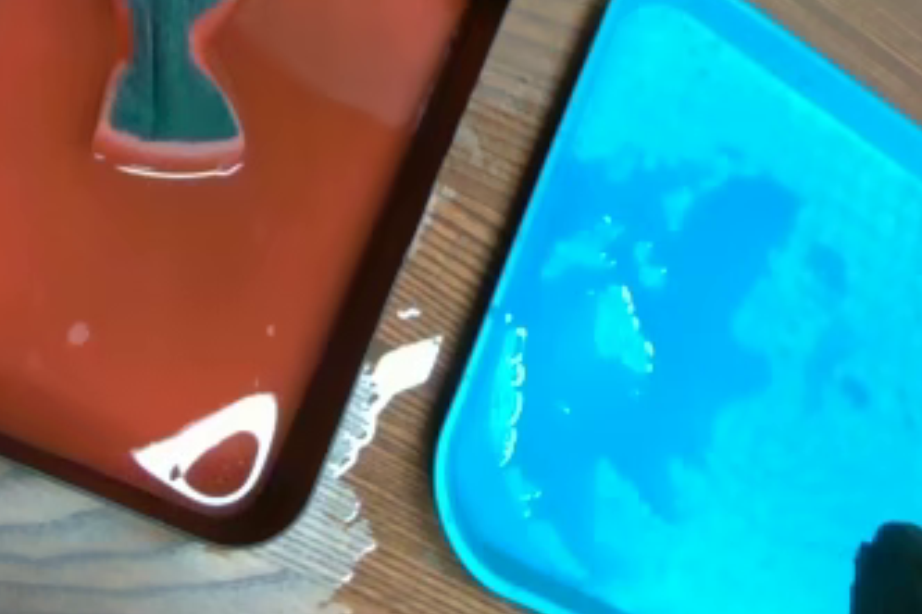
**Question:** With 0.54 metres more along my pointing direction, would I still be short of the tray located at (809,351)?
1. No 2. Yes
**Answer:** 1. No

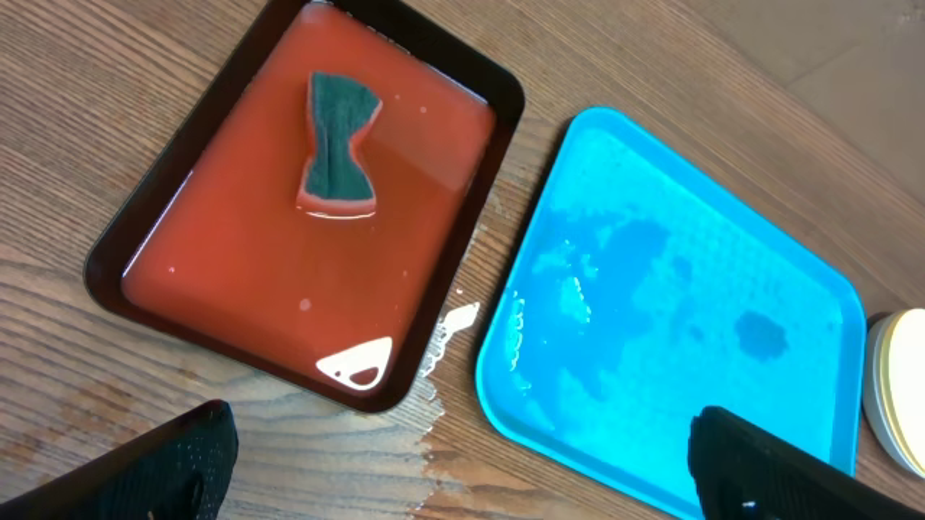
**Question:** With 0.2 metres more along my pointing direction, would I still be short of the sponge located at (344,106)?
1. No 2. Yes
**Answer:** 2. Yes

